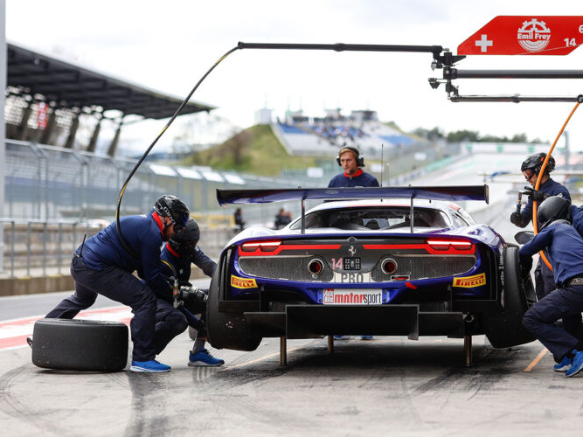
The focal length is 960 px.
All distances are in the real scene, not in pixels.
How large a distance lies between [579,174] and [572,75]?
1137 centimetres

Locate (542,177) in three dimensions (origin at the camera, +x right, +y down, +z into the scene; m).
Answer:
(2.26, -0.37, 8.62)

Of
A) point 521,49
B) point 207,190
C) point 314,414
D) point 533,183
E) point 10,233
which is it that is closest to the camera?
point 314,414

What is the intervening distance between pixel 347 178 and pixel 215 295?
337 centimetres

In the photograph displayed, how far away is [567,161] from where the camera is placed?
30.9 metres

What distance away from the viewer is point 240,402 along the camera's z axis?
18.3 ft

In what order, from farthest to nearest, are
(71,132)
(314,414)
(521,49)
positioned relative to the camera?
(71,132)
(521,49)
(314,414)

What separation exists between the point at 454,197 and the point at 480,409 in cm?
200

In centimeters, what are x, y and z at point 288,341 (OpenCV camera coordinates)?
(-3, 122, 952)

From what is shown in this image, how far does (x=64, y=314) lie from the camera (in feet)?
24.7

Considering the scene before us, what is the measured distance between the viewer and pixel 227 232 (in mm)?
31337

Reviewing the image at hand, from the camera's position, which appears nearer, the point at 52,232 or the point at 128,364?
the point at 128,364

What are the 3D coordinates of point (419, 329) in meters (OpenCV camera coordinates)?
(0.84, 0.74, 6.33)

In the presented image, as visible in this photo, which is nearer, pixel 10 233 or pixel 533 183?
pixel 533 183

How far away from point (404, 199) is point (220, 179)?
23.5 metres

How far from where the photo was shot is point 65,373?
23.0 feet

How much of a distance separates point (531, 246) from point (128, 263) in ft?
9.64

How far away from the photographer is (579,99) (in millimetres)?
9797

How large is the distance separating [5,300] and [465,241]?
1097 cm

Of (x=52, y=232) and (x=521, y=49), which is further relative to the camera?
(x=52, y=232)

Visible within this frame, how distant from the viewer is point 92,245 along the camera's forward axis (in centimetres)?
705

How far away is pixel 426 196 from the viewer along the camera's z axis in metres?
6.90

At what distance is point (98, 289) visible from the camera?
7.04 m
